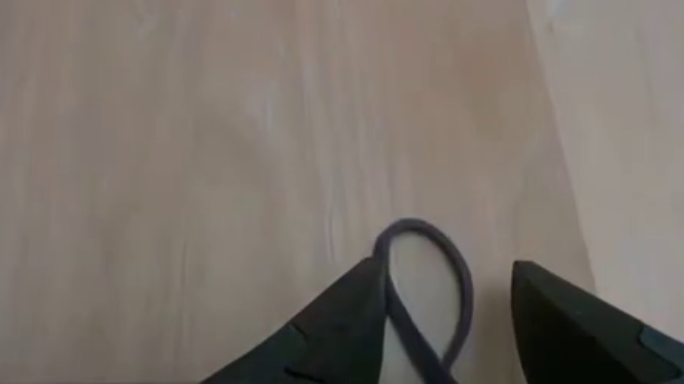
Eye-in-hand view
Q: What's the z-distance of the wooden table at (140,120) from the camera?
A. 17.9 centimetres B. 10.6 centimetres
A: B. 10.6 centimetres
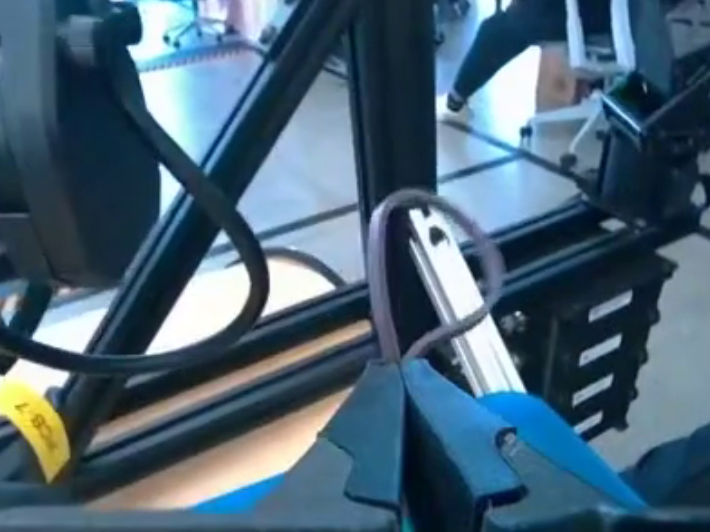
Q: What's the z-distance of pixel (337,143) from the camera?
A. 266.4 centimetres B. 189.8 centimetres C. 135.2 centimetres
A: A. 266.4 centimetres
